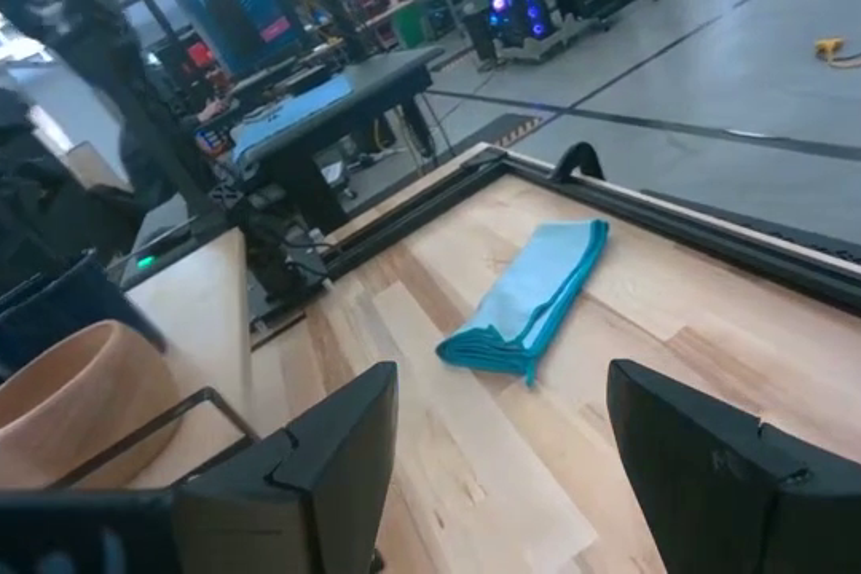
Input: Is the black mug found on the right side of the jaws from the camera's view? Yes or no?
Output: No
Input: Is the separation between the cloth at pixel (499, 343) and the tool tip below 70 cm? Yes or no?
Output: Yes
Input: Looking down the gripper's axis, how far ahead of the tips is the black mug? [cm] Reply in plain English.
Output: The fingertips would come level with the black mug after a forward move of 23.8 cm.
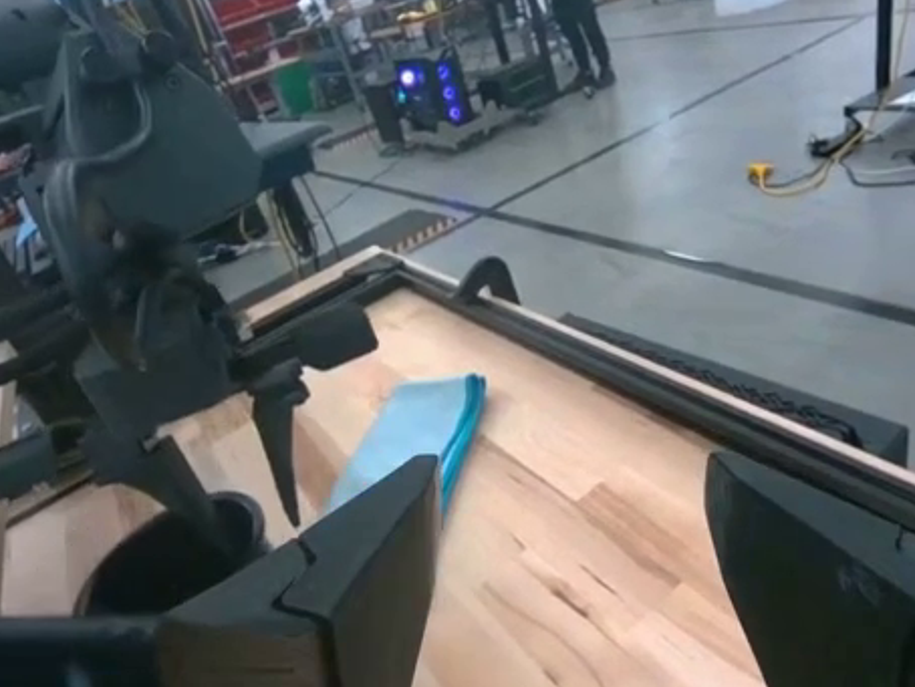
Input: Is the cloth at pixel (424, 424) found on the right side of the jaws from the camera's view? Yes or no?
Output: No
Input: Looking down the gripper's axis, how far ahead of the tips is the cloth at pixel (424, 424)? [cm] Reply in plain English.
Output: The fingertips would come level with the cloth at pixel (424, 424) after a forward move of 37.5 cm.
